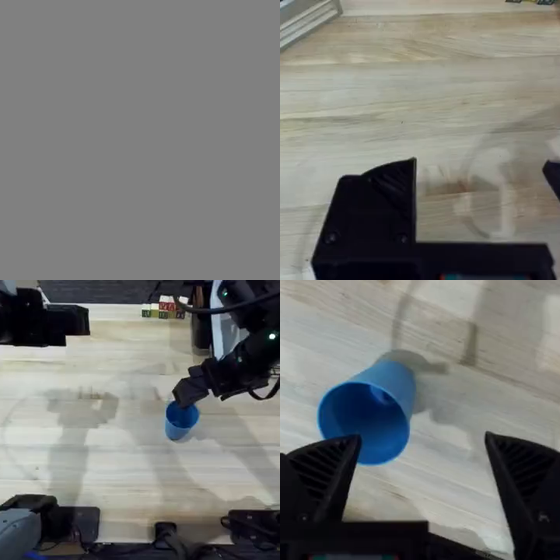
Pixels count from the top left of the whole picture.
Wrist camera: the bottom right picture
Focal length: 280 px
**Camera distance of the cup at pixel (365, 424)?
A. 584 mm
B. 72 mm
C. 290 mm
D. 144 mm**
C

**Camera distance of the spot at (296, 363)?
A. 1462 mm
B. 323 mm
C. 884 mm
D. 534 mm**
B

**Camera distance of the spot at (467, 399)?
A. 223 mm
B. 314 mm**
B

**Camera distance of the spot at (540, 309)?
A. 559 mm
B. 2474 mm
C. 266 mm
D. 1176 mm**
C

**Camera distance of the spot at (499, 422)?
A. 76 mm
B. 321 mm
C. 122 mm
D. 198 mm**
B

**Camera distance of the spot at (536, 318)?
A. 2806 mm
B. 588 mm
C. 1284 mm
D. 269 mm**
D

